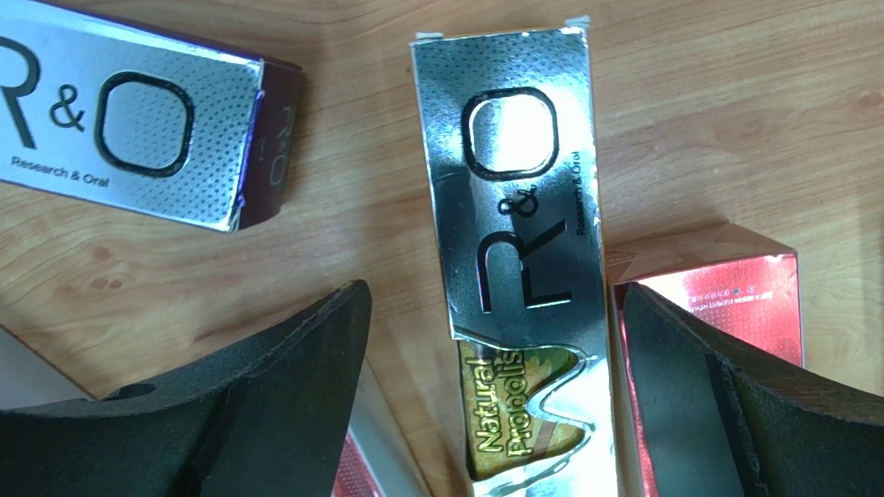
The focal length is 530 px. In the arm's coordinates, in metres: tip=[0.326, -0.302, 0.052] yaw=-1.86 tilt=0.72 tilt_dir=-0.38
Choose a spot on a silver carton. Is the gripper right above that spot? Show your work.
Silver carton: at (504, 85)
Spot straight below the gripper: (496, 299)
Error right in the picture ≈ 0.001 m
Error up in the picture ≈ 0.059 m
Picture right, in the arm's axes = (cos(yaw), sin(yaw)) = (cos(-1.86), sin(-1.86)) = (-0.285, -0.958)
Picture up, in the arm's axes = (-sin(yaw), cos(yaw)) = (0.958, -0.285)
Move = error right × picture right + error up × picture up = 0.001 × (-0.285, -0.958) + 0.059 × (0.958, -0.285) = (0.056, -0.018) m
Goal = tip + move = (0.326, -0.302) + (0.056, -0.018) = (0.382, -0.320) m
Distance to move = √(0.056² + (-0.018)²) = 0.059 m
Lined up (within 0.02 m)? 0.059 ≥ 0.02, so no
